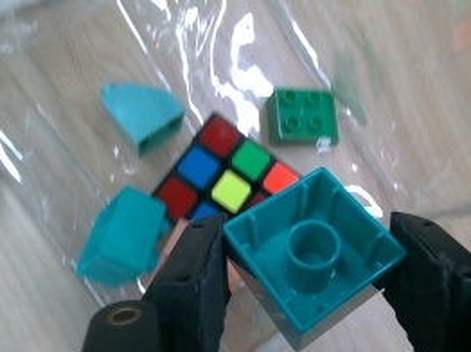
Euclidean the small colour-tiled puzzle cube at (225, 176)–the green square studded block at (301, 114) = 8 cm
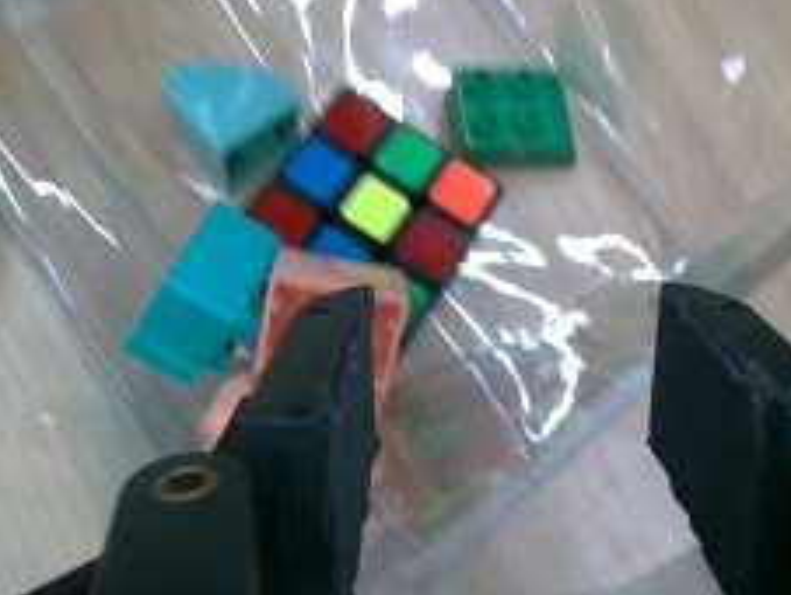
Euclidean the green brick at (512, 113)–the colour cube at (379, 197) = 8 cm
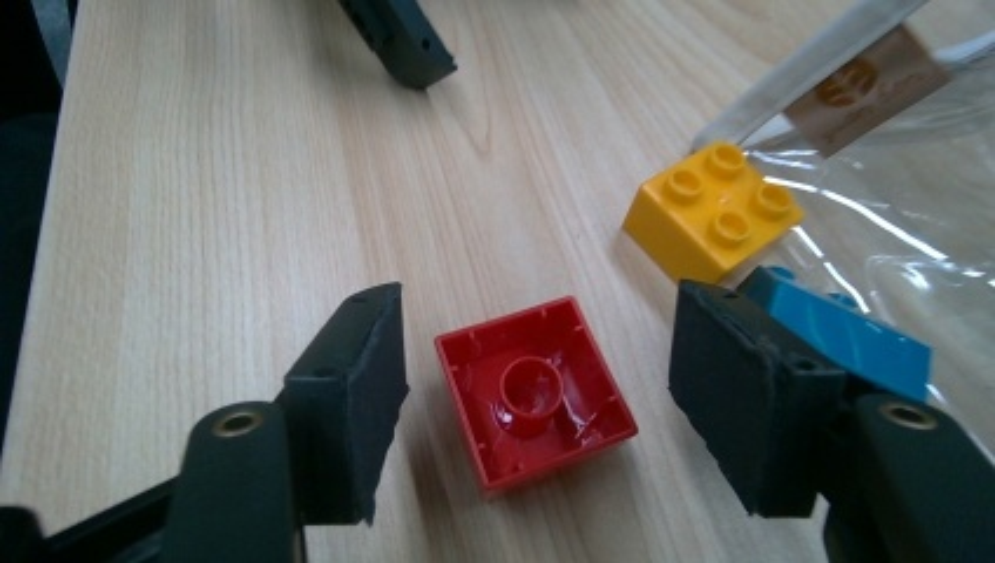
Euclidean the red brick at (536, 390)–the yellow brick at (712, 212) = 6 cm
